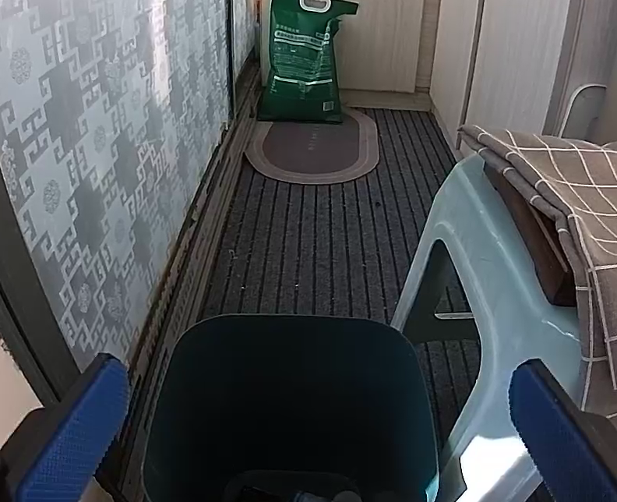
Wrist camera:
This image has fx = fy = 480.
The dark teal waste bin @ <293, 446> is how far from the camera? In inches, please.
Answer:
Approx. 22.6 in.
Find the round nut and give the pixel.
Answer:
Not in this picture.
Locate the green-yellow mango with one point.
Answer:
Not in view.
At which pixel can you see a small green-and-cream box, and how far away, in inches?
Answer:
Can't see any small green-and-cream box.
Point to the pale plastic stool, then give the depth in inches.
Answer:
<484, 302>, 13.1 in
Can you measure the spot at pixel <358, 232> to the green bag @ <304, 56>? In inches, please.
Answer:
Approx. 26.4 in.
